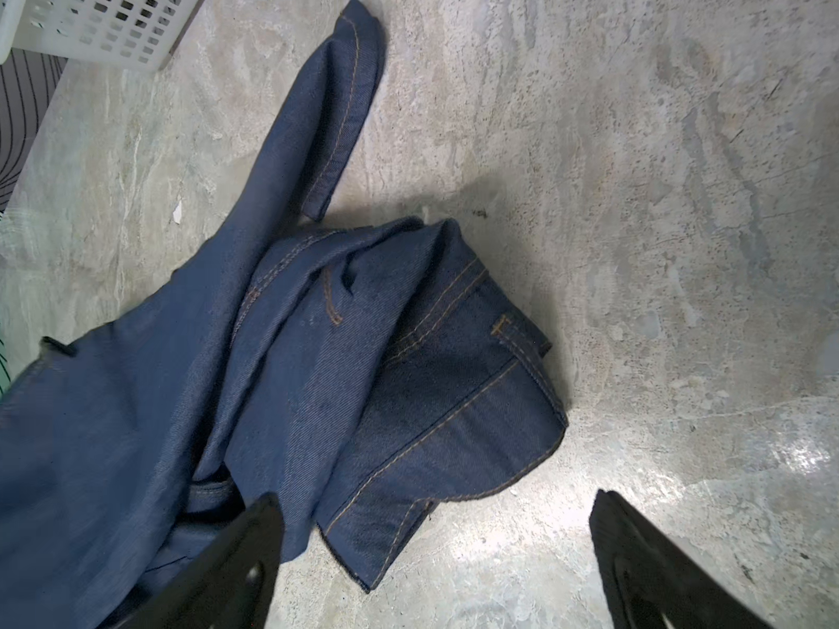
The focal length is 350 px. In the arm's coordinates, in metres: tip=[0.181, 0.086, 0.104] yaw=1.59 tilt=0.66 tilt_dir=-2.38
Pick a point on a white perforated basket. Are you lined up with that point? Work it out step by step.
White perforated basket: at (82, 33)
Going straight down, the gripper lands at: (501, 437)
Offset right in the image ~ -0.328 m
Offset up in the image ~ 0.255 m
Image right, in the arm's axes = (cos(yaw), sin(yaw)) = (cos(1.59), sin(1.59)) = (-0.019, 1.000)
Image up, in the arm's axes = (-sin(yaw), cos(yaw)) = (-1.000, -0.019)
Move = offset right * image right + offset up * image up = -0.328 * (-0.019, 1.000) + 0.255 * (-1.000, -0.019) = (-0.249, -0.333) m
Goal = tip + move = (0.181, 0.086) + (-0.249, -0.333) = (-0.068, -0.247) m
Distance to move = sqrt((-0.249)**2 + (-0.333)**2) = 0.416 m
Lined up (within 0.02 m)? 0.416 >= 0.02, so no
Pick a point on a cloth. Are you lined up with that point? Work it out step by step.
Cloth: at (300, 354)
Going straight down, the gripper lands at: (501, 437)
Offset right in the image ~ -0.103 m
Offset up in the image ~ 0.030 m
Image right, in the arm's axes = (cos(yaw), sin(yaw)) = (cos(1.59), sin(1.59)) = (-0.019, 1.000)
Image up, in the arm's axes = (-sin(yaw), cos(yaw)) = (-1.000, -0.019)
Move = offset right * image right + offset up * image up = -0.103 * (-0.019, 1.000) + 0.030 * (-1.000, -0.019) = (-0.028, -0.104) m
Goal = tip + move = (0.181, 0.086) + (-0.028, -0.104) = (0.153, -0.018) m
Distance to move = sqrt((-0.028)**2 + (-0.104)**2) = 0.108 m
Lined up (within 0.02 m)? 0.108 >= 0.02, so no
